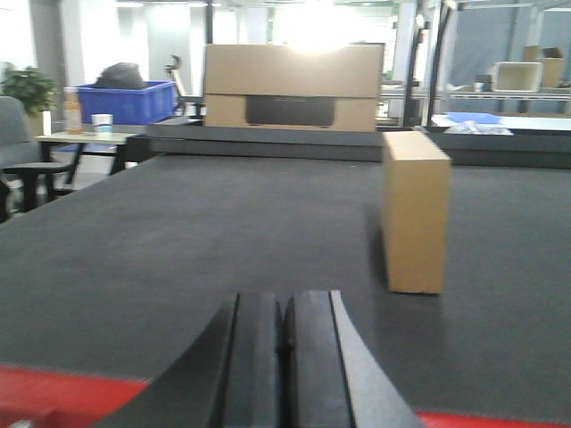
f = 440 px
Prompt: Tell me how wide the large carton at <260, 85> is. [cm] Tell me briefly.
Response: The physical width of the large carton at <260, 85> comes out to 20.2 cm.

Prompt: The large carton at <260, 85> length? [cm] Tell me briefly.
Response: Judging from the image, the large carton at <260, 85> is about 46.0 cm long.

